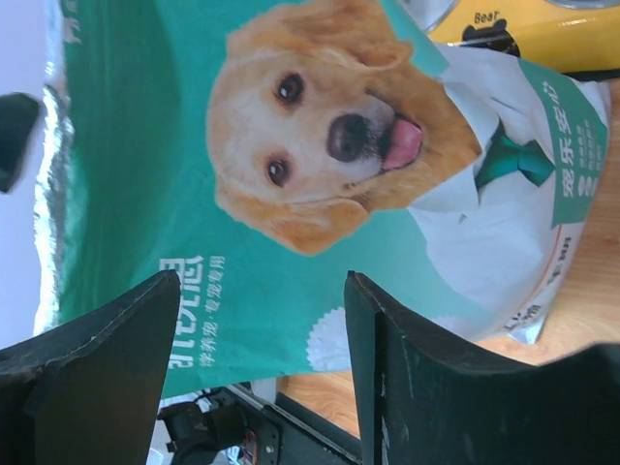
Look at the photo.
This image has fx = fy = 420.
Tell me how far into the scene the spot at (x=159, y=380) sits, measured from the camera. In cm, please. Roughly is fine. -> approx. 12 cm
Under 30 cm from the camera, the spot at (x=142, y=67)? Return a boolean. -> true
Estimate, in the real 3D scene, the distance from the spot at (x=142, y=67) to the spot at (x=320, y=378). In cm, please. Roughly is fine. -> approx. 47 cm
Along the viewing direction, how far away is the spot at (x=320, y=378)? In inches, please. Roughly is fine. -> approx. 22 in
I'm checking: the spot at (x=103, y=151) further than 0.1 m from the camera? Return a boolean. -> true
